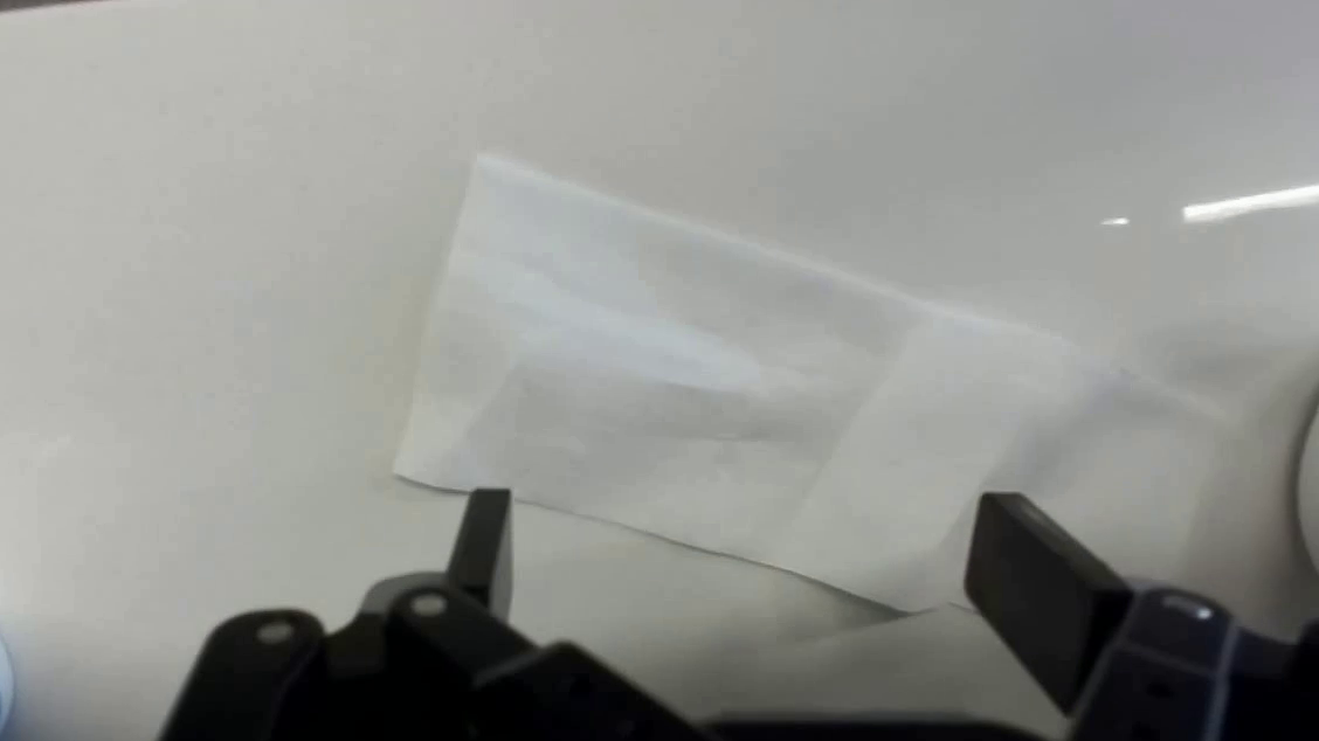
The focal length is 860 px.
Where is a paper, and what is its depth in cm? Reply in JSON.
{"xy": [703, 393], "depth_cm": 22.8}
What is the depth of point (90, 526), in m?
0.210
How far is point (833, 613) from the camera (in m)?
0.247
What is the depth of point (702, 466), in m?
0.232
